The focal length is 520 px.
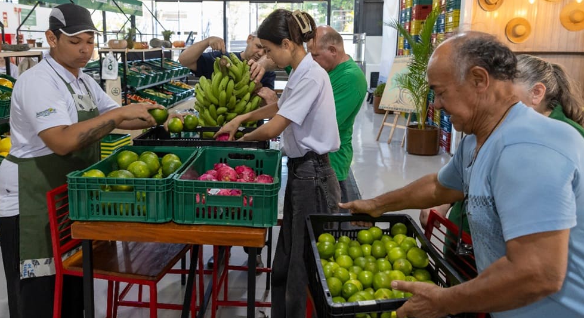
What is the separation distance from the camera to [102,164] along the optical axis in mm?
2337

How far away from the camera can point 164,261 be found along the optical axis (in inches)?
102

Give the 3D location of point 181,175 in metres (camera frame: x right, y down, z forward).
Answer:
(-0.46, 0.07, 2.12)

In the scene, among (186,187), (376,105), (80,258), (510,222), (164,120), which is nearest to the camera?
(510,222)

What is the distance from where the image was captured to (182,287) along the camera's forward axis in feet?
12.7

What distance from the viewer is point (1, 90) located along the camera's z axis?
509 cm

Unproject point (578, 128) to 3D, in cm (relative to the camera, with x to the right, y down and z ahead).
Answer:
(119, -13, 220)

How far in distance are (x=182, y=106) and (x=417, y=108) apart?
12.9 feet

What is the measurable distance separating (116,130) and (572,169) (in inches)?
263

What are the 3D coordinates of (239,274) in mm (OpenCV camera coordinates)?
(-425, 933, 4178)

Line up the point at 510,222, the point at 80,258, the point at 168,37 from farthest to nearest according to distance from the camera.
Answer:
the point at 168,37 → the point at 80,258 → the point at 510,222

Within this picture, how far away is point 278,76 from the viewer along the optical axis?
1938 cm

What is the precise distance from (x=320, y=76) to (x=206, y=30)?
18.4 metres

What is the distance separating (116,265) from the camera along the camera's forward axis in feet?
8.27

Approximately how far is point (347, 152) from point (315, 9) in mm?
18038

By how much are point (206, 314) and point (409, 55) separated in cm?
780

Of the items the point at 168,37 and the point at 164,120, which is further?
the point at 168,37

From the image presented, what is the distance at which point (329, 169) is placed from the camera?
9.13 ft

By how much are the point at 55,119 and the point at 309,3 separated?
752 inches

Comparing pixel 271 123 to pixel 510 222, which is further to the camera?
pixel 271 123

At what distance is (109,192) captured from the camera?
6.79 feet

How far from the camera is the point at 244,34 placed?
20621 millimetres

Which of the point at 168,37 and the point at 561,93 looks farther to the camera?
the point at 168,37
